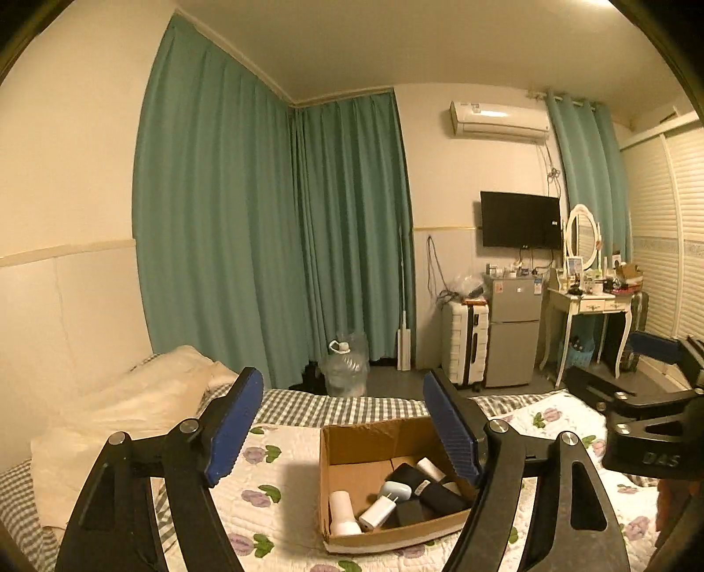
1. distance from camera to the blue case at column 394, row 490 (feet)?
1.1 feet
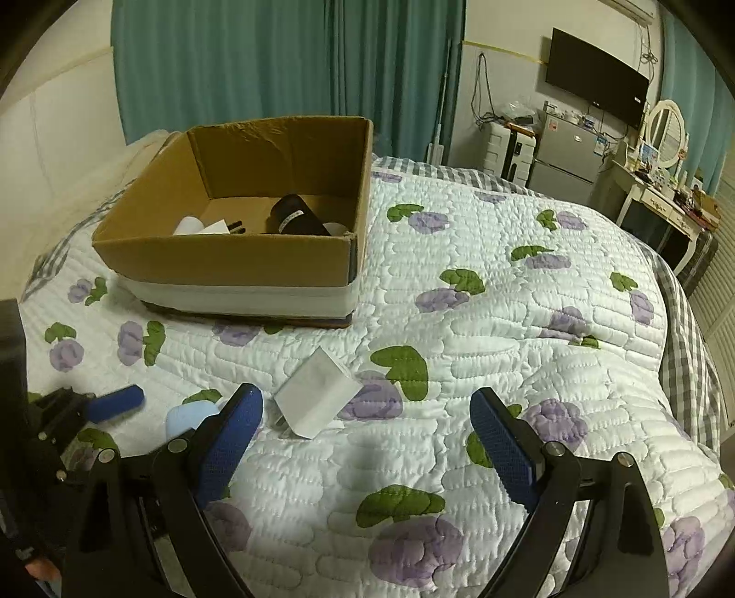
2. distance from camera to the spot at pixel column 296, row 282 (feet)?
0.6 feet
